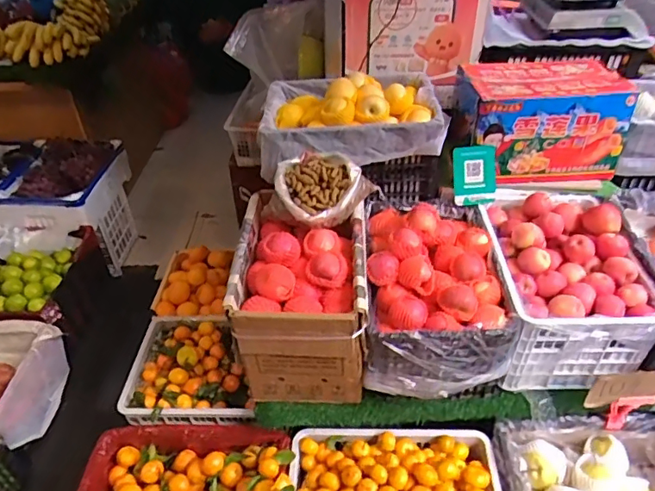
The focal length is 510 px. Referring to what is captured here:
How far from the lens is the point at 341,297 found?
1172 mm

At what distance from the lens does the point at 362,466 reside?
1.223m

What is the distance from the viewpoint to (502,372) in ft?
3.995

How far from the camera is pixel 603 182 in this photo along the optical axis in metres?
1.578

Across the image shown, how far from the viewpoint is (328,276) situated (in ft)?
3.909

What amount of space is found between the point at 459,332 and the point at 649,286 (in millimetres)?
496

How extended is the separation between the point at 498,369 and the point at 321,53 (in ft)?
3.969

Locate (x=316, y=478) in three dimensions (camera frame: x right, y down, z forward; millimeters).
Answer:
(-26, 557, 1219)

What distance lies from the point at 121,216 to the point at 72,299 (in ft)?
2.397

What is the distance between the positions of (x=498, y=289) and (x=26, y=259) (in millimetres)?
1661

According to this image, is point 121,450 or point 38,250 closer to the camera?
point 121,450

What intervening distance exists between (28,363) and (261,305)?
90.1cm

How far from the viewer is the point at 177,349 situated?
1.536 meters

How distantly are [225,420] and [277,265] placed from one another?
0.515 metres

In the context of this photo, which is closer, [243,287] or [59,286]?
[243,287]

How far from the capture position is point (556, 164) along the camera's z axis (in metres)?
1.560

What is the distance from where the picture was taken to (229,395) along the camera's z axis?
1.506 meters

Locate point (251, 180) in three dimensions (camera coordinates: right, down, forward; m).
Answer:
(-0.300, -0.255, 2.001)

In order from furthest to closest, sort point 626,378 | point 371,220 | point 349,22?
point 349,22 > point 371,220 > point 626,378

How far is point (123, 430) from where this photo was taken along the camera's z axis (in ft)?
4.442

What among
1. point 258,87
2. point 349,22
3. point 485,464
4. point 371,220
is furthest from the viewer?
point 258,87

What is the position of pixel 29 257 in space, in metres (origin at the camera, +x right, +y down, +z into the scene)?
(-1.102, 0.046, 1.882)

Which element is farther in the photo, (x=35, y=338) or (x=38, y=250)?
(x=38, y=250)
